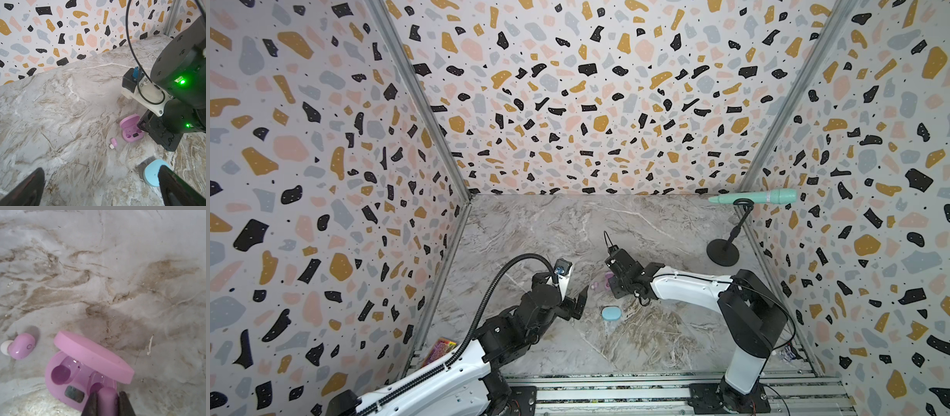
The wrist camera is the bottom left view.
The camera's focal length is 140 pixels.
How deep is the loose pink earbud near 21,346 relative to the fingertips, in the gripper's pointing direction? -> Estimated 3.2 centimetres.
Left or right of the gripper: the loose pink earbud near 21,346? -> Left, as far as I can tell.
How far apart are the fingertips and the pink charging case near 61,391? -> Around 3.8 centimetres, I'd say.
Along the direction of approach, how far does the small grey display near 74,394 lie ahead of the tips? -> Around 1.2 centimetres to go.
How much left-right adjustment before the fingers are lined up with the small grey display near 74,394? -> 2.5 centimetres to the left, approximately.
